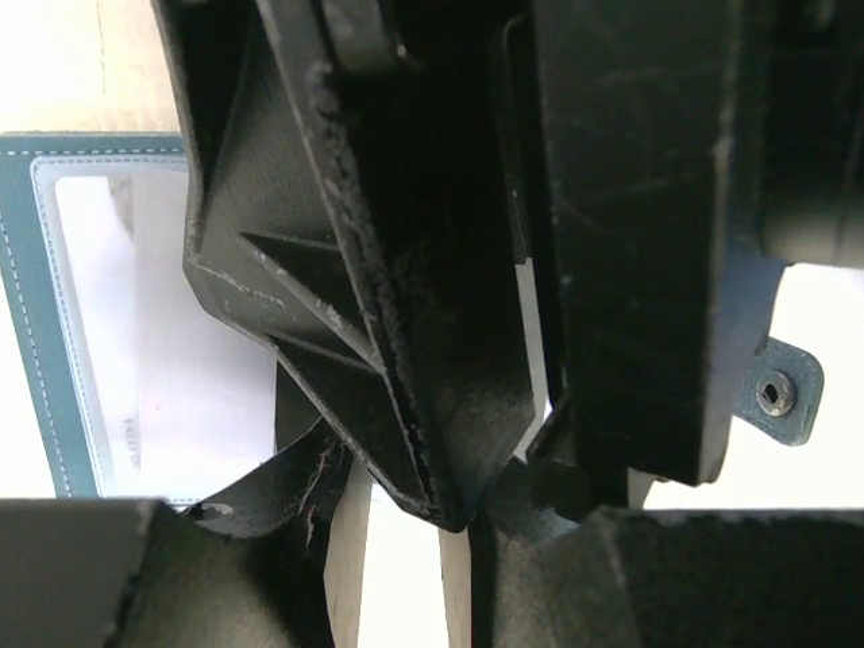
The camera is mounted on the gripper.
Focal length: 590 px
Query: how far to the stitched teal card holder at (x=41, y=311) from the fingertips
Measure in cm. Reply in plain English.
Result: Measured from the fingertips, the stitched teal card holder at (x=41, y=311) is 9.2cm away.
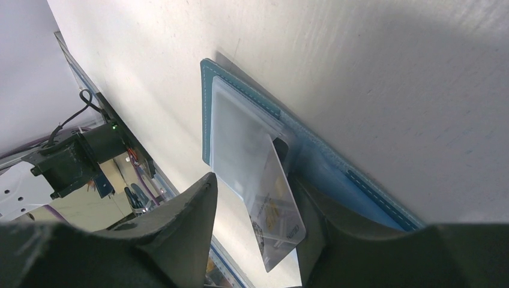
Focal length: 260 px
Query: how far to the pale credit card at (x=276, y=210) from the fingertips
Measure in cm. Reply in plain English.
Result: Measured from the fingertips, the pale credit card at (x=276, y=210) is 2.5cm away.
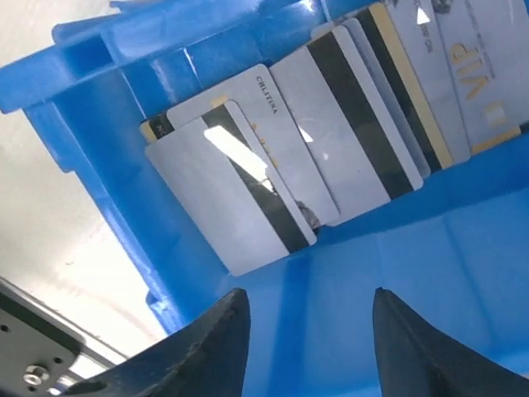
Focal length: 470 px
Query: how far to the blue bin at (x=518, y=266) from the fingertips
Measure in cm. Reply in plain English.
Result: Measured from the fingertips, the blue bin at (x=518, y=266) is 10.9cm away.
